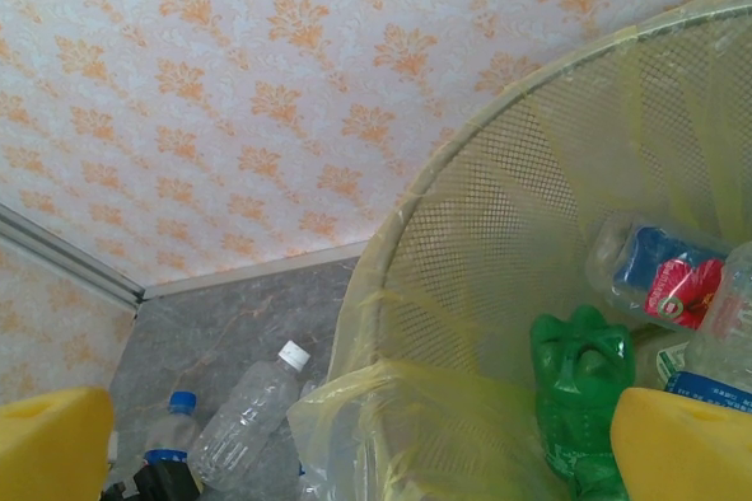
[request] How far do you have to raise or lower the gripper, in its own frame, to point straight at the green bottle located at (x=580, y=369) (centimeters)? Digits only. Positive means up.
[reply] -13.1
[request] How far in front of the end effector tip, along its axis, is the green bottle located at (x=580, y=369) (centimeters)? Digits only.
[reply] 15.6
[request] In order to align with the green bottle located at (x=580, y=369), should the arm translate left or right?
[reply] right
